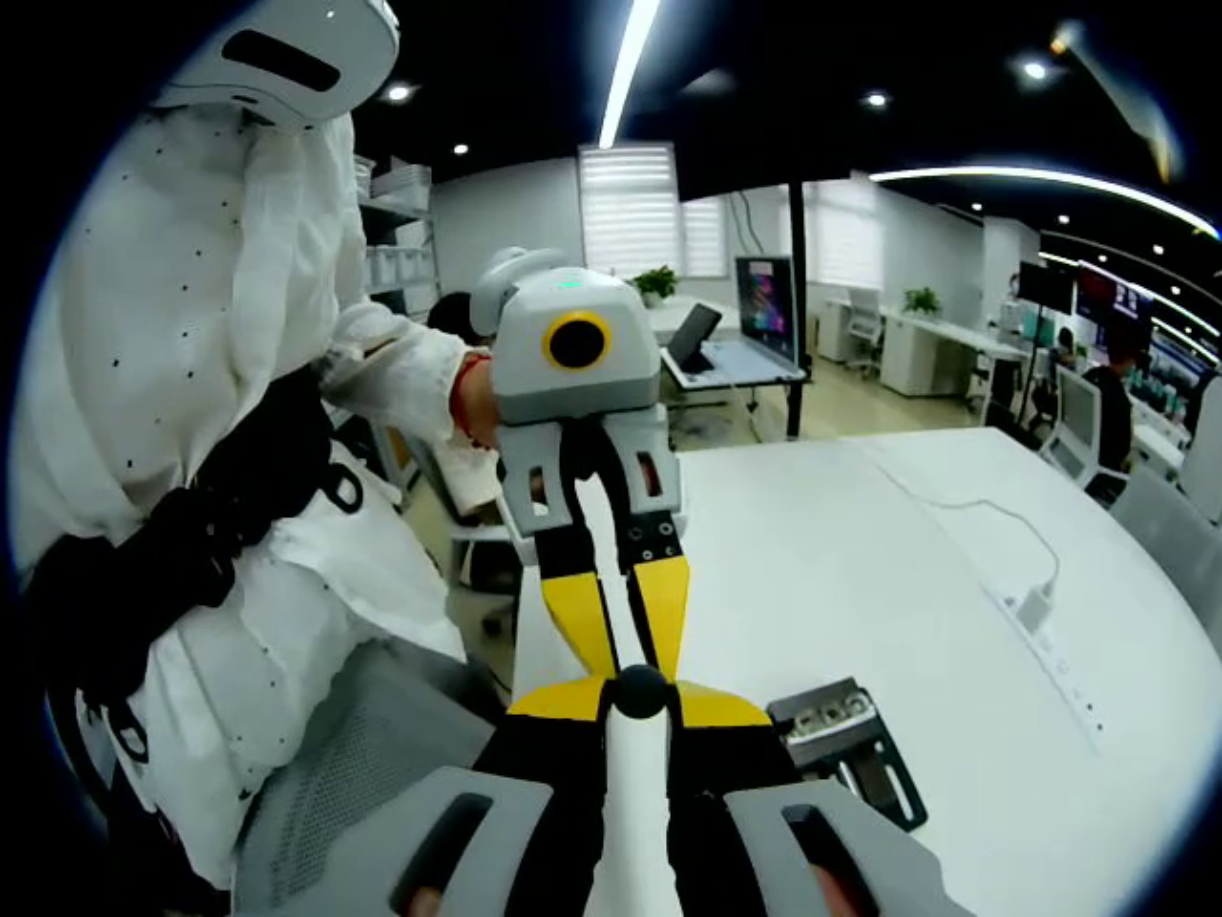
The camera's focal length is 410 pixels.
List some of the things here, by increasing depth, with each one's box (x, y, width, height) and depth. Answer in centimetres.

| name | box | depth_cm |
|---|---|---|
| black monitor | [735, 256, 63, 107] | 79.4 |
| black monitor | [666, 304, 56, 69] | 82.6 |
| laptop | [684, 256, 122, 132] | 87.1 |
| white desk | [647, 294, 92, 50] | 225.5 |
| green potted plant | [630, 266, 48, 42] | 280.5 |
| white desk | [880, 308, 147, 87] | 290.8 |
| green potted plant | [903, 287, 36, 28] | 293.9 |
| gray mesh chair | [846, 288, 38, 86] | 342.1 |
| white window blind | [781, 180, 103, 110] | 367.5 |
| white window blind | [579, 145, 148, 134] | 371.7 |

